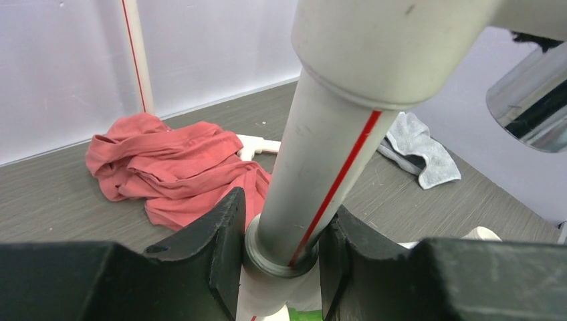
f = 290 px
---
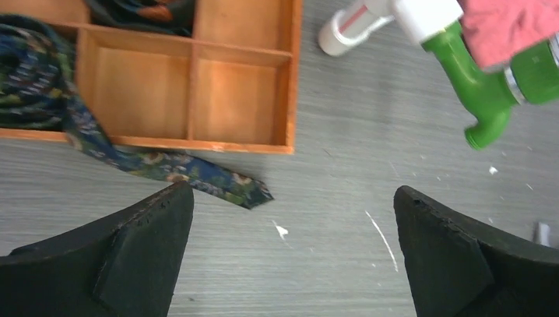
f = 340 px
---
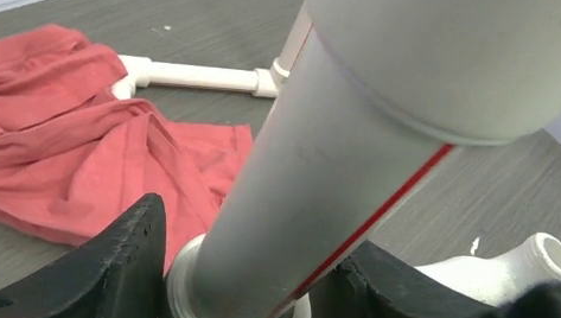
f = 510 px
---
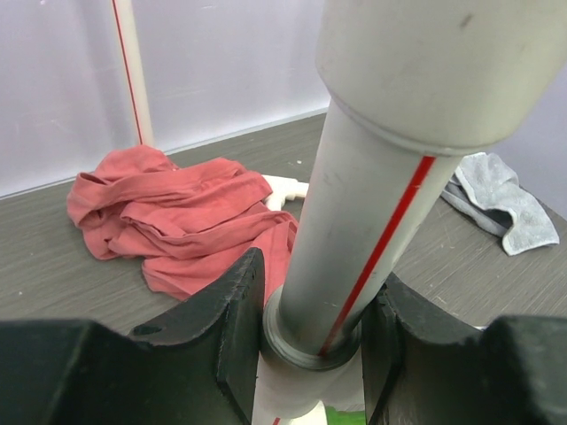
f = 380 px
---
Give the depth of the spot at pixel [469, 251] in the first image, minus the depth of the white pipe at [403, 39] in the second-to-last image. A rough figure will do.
-22 mm
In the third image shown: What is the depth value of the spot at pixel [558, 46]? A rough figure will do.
approximately 52 mm
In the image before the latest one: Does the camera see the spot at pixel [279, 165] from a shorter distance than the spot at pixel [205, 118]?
yes
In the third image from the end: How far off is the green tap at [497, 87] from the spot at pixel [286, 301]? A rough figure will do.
approximately 273 mm
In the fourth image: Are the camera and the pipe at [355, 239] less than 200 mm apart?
yes
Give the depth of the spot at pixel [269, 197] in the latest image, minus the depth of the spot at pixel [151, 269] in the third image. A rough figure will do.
438 mm
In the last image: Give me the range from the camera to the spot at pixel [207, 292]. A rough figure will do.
approximately 101 mm
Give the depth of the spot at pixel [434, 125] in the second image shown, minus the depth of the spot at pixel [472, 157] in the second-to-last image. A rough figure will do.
-303 mm
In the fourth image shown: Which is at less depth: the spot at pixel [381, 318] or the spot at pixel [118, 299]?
the spot at pixel [381, 318]
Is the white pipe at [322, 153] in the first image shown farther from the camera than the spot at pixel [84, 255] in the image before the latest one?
no
